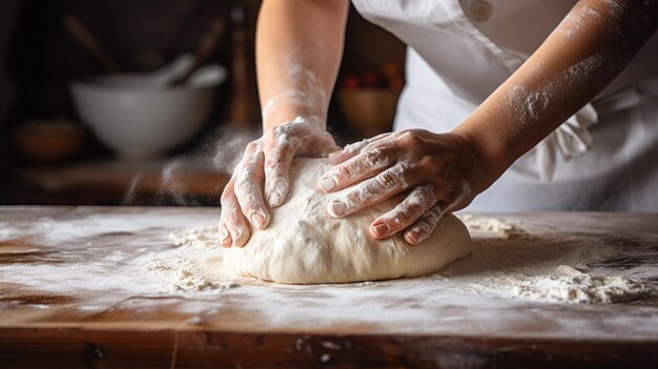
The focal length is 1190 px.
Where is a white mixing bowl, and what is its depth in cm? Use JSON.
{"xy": [146, 110], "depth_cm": 217.6}
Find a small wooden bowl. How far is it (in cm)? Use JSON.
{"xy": [47, 141], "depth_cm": 219.0}
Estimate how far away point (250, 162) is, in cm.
132.6
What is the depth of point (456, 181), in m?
1.279
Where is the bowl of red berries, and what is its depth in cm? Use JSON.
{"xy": [371, 99], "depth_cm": 224.4}
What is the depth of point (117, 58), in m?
2.388
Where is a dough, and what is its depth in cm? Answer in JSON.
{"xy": [337, 241], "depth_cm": 126.6}
